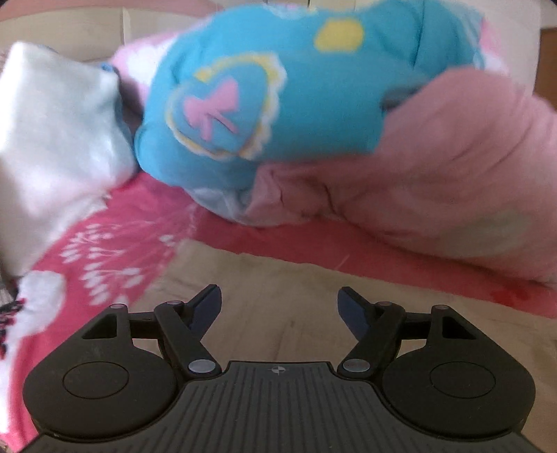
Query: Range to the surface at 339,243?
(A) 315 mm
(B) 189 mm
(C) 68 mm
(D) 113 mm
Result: (A) 315 mm
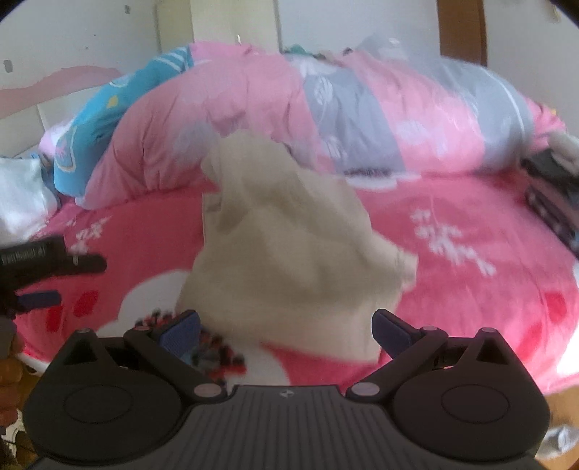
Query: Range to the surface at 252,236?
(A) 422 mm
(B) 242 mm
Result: (B) 242 mm
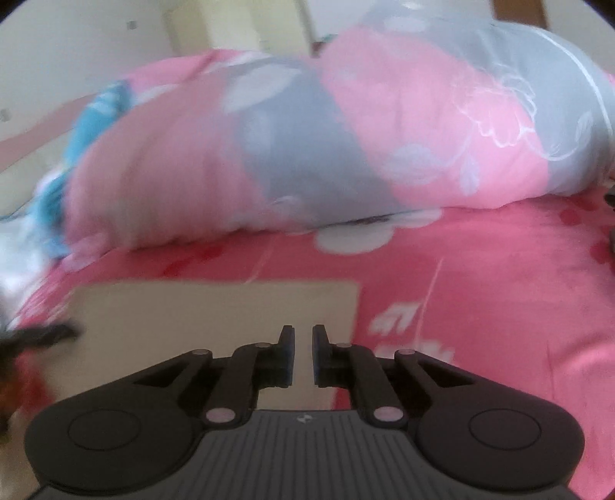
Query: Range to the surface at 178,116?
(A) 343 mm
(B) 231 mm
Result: (A) 343 mm
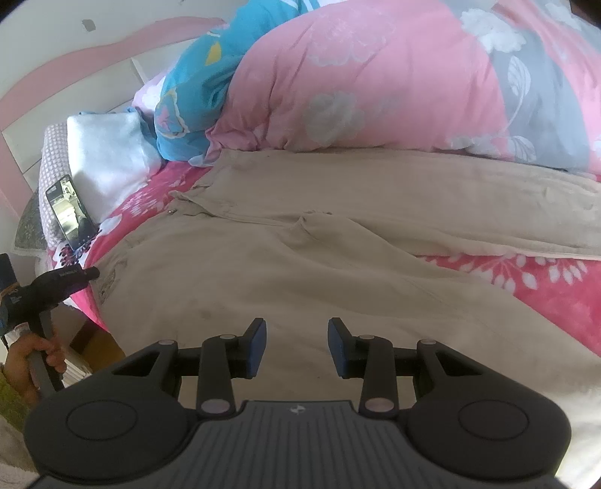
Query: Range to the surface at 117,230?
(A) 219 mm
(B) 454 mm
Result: (B) 454 mm
